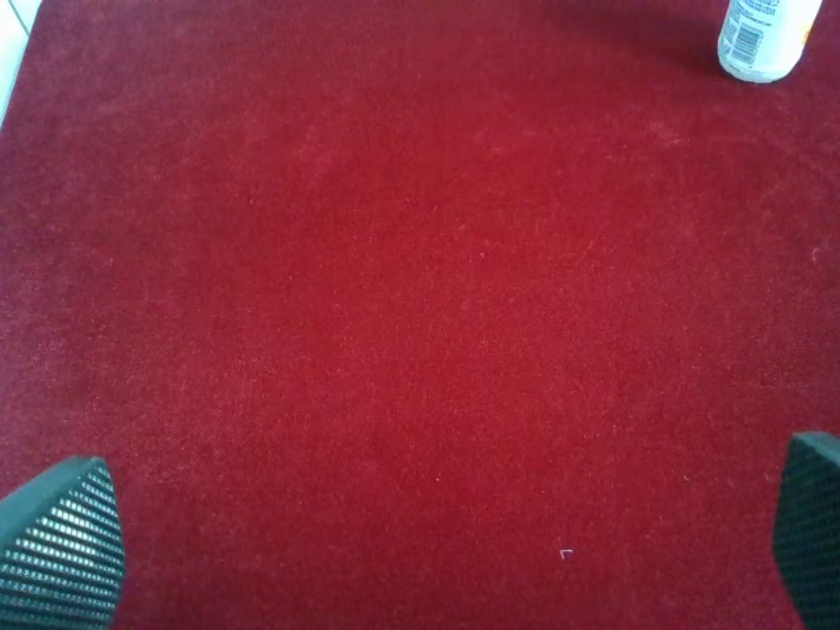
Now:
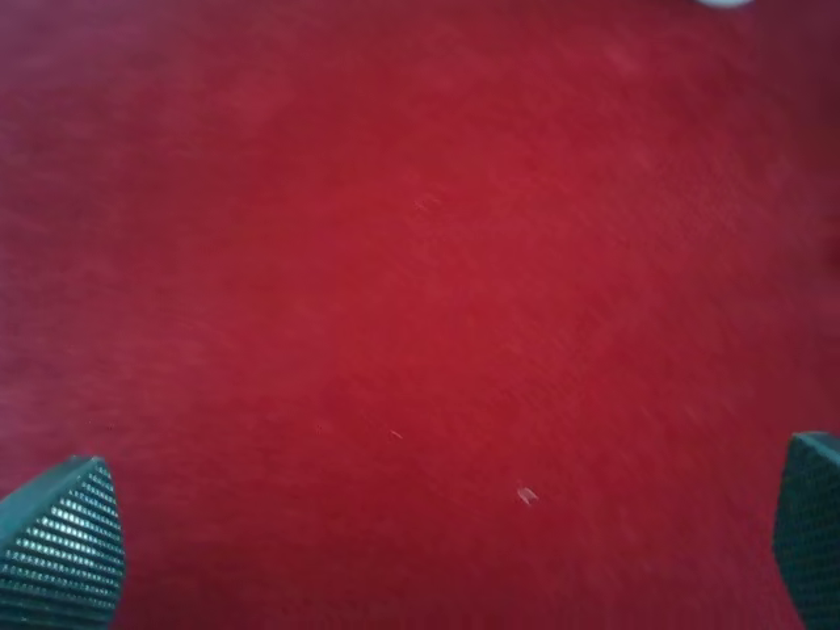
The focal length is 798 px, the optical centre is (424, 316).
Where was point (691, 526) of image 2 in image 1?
[725, 591]
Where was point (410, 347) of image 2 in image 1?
[455, 395]
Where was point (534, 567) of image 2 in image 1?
[569, 621]
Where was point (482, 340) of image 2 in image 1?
[525, 394]
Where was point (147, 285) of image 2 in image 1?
[207, 320]
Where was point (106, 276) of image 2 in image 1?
[169, 309]
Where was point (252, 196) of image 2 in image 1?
[311, 242]
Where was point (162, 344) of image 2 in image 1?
[217, 377]
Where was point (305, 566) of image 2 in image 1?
[343, 603]
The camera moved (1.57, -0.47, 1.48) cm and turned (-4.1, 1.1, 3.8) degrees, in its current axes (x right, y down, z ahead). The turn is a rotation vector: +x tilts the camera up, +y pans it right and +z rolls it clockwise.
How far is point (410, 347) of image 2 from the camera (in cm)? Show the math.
In image 1: (455, 395)
Lens distortion: small
With the camera's turn undone = (455, 395) rotated by (4.1, -1.1, -3.8) degrees = (443, 336)
Shift in x = 443 − 410 = 33 px
Pixels from centre = 443 − 424 = 19 px
Depth = (focal length × move right − pixels from centre × move ahead) ÷ shift = (798 × 1.57 − 19 × 1.48) ÷ 33 = (1252.86 − 28.12) ÷ 33 = 1224.74 ÷ 33 = 37.1 cm
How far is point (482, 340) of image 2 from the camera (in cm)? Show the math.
In image 1: (525, 394)
Lens distortion: small
With the camera's turn undone = (525, 394) rotated by (4.1, -1.1, -3.8) degrees = (512, 330)
Shift in x = 512 − 482 = 30 px
Pixels from centre = 512 − 424 = 88 px
Depth = (focal length × move right − pixels from centre × move ahead) ÷ shift = (798 × 1.57 − 88 × 1.48) ÷ 30 = (1252.86 − 130.24) ÷ 30 = 1122.62 ÷ 30 = 37.4 cm
